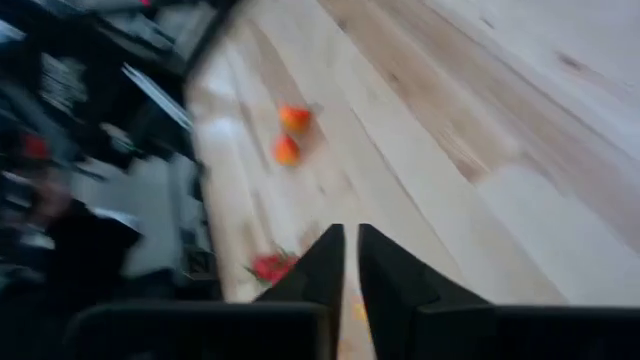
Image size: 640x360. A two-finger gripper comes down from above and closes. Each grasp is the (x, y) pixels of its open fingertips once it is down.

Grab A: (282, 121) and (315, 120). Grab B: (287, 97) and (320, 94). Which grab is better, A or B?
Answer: A

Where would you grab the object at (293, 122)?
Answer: [[279, 126], [319, 115]]

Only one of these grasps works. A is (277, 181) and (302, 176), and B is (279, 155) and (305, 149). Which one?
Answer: B

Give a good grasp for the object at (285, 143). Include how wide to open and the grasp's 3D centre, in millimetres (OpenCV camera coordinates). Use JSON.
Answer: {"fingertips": [[273, 169], [308, 129]], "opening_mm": 70, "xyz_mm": [-37, -38, 396]}

